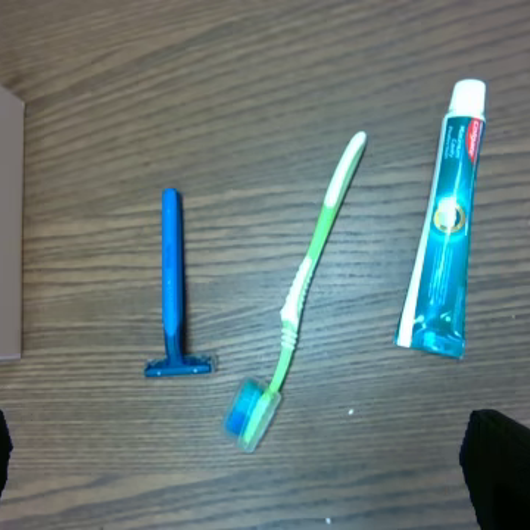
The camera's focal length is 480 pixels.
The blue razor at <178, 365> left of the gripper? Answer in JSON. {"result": true}
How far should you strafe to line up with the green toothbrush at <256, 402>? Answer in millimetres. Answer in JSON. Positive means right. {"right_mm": 15}
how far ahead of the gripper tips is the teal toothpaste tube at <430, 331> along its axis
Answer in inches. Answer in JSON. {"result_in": 5.4}
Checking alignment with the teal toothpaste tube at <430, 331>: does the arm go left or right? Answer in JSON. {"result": "right"}
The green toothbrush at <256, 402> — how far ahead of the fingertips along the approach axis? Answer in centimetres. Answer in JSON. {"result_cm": 13.2}
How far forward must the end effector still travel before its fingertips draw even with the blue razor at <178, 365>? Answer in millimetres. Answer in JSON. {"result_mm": 151}
